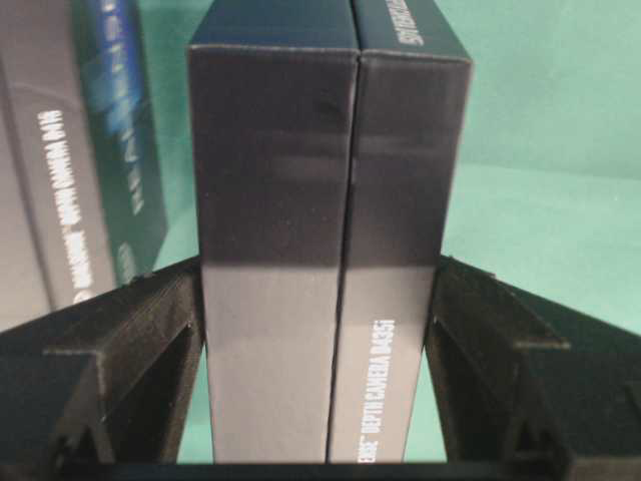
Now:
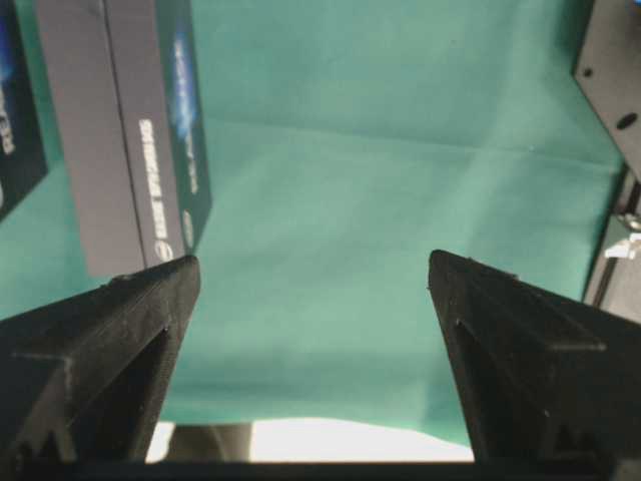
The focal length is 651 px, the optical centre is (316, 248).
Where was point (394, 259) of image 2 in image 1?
hidden
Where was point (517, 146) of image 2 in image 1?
out of view
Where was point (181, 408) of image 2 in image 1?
out of view
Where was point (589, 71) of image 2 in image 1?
out of view
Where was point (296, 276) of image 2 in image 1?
hidden
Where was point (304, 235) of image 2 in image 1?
hidden
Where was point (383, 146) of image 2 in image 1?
[613, 185]
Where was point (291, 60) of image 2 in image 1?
[506, 73]
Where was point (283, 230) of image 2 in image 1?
hidden
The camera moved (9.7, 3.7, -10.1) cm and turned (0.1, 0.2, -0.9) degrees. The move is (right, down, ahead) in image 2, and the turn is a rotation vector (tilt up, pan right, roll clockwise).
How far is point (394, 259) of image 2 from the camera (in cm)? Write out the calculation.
Match in image 1: hidden, so can't triangulate
Estimated depth ≈ 43.8 cm
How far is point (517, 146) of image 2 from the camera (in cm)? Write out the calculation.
Match in image 1: out of view, so can't triangulate
Estimated depth ≈ 40.4 cm
